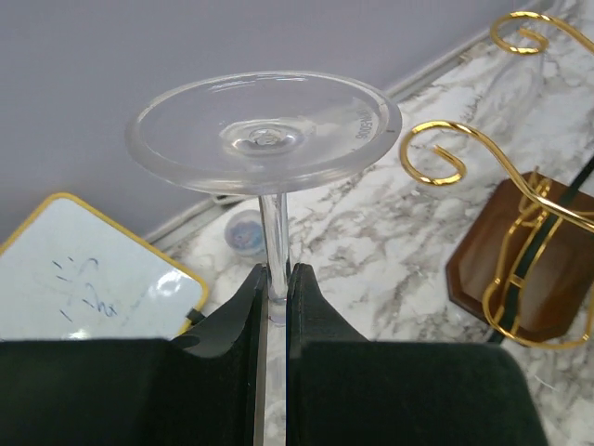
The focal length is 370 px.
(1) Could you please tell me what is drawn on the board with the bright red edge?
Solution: The board's edge is actually yellow rather than red, and it has a few dark handwritten marks on it.
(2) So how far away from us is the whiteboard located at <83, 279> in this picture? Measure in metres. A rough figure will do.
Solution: 0.40 m from the camera.
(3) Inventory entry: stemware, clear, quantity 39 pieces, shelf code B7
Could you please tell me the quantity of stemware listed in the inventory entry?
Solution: 39 pieces
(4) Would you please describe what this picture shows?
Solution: A black gripper is at the stem of an upside-down clear stemmed glass above a marble-patterned surface, with a gold-coloured wire rack on the right and a small board with handwriting on the left.
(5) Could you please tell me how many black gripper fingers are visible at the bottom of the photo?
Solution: There are two black gripper fingers.
